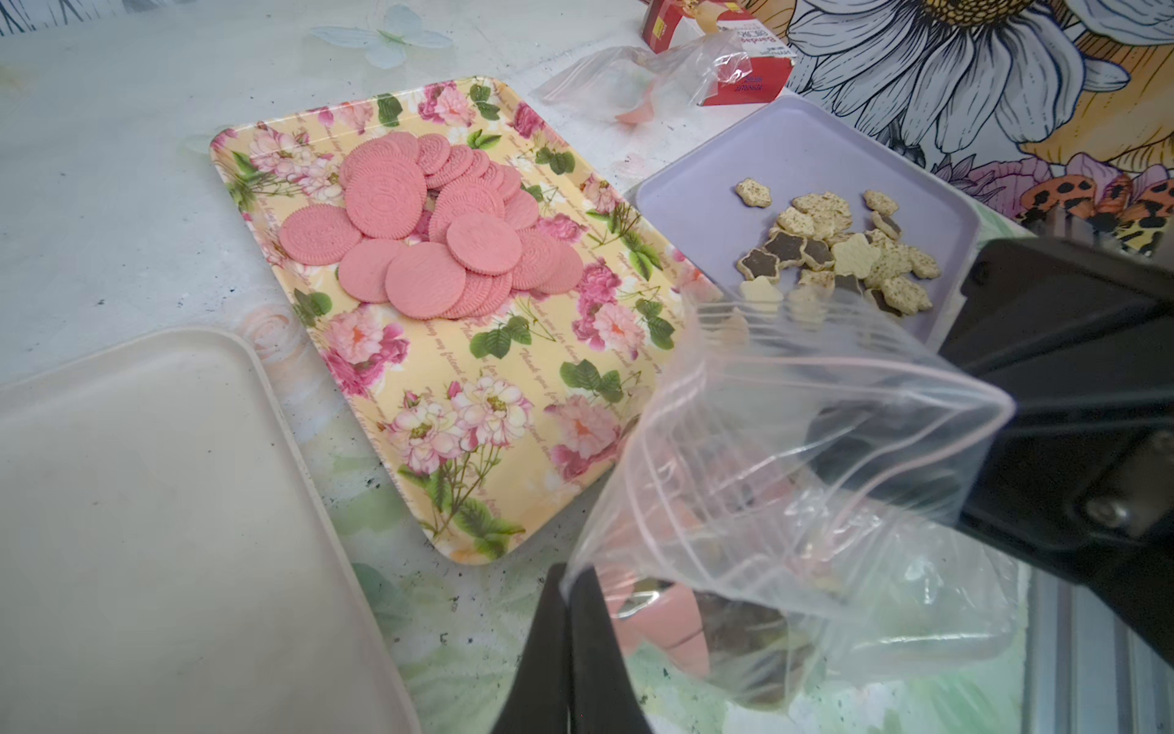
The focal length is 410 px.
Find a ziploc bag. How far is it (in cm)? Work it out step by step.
Position in the image: (630, 85)
Edges: (537, 98), (750, 66)
Apparent size = √((750 − 537)² + (98 − 66)²) = 215 px
Physical size ≈ 21.4 cm
Depth = focal length × physical size / apparent size = 410 × 21.4 / 215 = 40.8 cm
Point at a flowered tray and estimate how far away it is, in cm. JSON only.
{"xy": [495, 406], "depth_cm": 21.1}
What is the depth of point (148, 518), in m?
0.162
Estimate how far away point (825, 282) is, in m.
0.293
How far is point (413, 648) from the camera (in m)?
0.158
